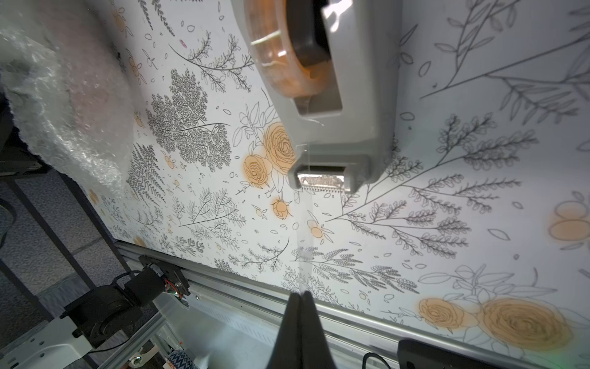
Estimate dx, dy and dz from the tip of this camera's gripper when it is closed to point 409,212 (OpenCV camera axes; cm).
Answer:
(7.0, -3.5, 3.5)

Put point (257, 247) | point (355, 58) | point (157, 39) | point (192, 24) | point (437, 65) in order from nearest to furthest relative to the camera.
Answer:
point (355, 58), point (437, 65), point (192, 24), point (157, 39), point (257, 247)

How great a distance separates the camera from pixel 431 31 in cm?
9.2

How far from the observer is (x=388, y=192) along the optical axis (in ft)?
0.432

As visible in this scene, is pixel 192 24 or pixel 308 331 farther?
pixel 192 24

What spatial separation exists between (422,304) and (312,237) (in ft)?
0.308

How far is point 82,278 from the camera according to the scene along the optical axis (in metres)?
0.593

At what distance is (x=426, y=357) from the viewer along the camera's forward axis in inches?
6.36

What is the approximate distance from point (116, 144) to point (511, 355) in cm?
35.5

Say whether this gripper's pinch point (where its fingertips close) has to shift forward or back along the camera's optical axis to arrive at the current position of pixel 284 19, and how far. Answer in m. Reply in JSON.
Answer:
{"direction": "back", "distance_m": 0.030}

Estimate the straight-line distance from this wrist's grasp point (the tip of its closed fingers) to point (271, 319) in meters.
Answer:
0.240

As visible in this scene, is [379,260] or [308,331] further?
[379,260]

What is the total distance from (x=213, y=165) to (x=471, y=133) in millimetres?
206

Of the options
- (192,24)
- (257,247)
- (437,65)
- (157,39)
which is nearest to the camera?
(437,65)

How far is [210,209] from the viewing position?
0.254 m

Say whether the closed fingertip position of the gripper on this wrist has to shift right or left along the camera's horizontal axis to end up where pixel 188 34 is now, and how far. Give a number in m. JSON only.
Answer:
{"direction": "left", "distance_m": 0.085}

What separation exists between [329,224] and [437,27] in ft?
0.416

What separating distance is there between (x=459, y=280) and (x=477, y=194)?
0.191ft

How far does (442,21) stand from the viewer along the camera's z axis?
0.088 m

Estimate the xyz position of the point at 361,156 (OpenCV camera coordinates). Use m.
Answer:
(0.028, -0.012, 0.091)

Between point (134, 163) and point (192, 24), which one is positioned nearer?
point (192, 24)

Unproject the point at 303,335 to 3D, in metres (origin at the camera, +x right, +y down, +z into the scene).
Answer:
(0.002, 0.046, 0.068)

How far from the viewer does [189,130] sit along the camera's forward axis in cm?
21.0

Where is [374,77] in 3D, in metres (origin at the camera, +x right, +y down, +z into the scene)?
(0.027, -0.035, 0.072)

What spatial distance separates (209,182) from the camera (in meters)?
0.231

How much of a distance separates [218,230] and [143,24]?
0.206m

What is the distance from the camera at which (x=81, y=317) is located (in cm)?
35.4
